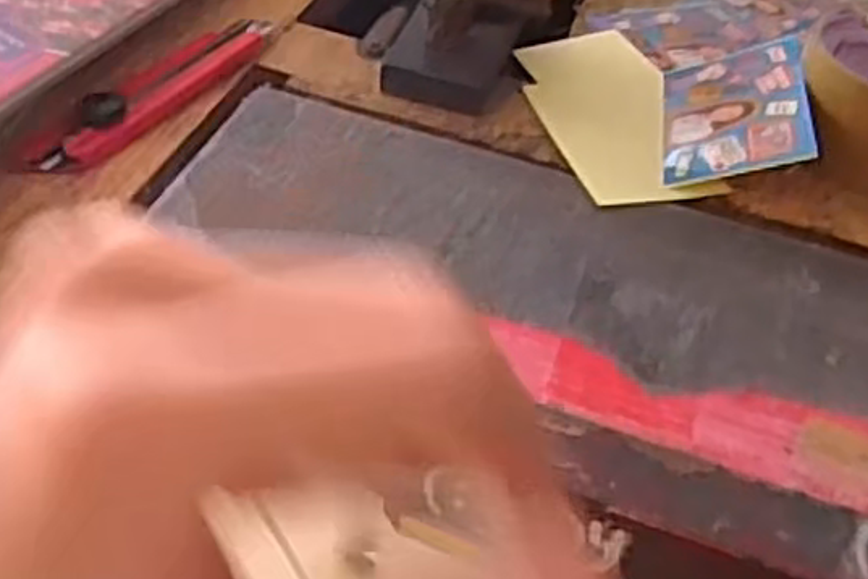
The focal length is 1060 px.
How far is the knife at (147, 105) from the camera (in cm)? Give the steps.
Opposite edges: (34, 170), (259, 20)
True size across the line of sight ≈ 12.2 cm
Size in pixels = sqrt((259 - 34)^2 + (170 - 20)^2) = 270 px
Depth = focal length * true size / size in pixels = 1060 * 12.2 / 270 = 47.9 cm
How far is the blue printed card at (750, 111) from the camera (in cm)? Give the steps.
Opposite edges: (664, 125), (808, 96)
True size across the line of sight ≈ 6.5 cm
Size in pixels = sqrt((808 - 664)^2 + (125 - 96)^2) = 147 px
Depth = focal length * true size / size in pixels = 1060 * 6.5 / 147 = 46.9 cm
